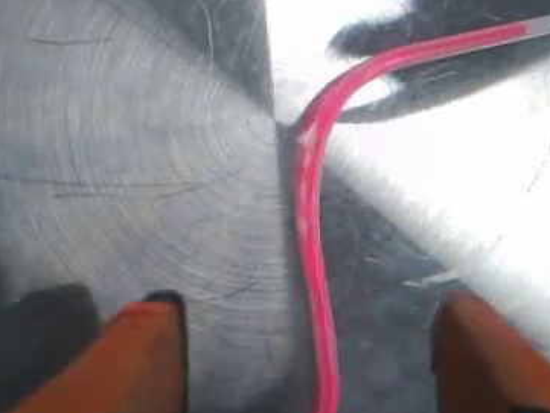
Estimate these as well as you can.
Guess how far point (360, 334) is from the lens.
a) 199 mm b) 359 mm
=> a
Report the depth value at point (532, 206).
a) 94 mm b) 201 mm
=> b
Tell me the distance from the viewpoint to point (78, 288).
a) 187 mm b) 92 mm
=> a
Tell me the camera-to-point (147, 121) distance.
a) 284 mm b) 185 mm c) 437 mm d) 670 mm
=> b
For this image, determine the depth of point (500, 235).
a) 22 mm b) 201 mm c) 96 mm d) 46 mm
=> b
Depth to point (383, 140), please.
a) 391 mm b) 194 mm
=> b
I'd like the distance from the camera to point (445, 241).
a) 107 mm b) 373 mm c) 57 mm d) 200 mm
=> d
